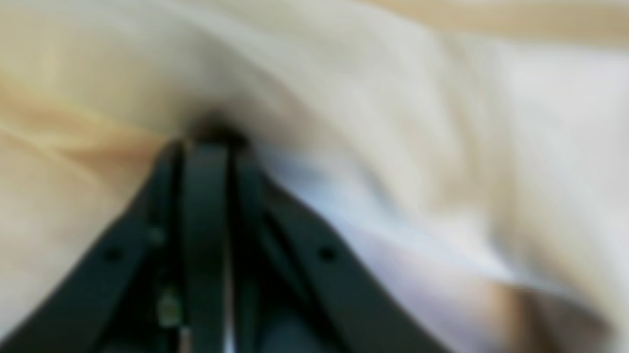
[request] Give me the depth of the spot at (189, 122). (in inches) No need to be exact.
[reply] 5
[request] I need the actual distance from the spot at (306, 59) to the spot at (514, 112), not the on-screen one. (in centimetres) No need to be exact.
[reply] 5
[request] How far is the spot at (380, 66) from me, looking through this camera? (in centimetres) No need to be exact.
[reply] 13
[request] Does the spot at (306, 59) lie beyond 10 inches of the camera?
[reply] No
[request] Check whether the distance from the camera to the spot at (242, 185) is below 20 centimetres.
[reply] Yes
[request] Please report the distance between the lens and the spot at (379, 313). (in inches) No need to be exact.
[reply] 3
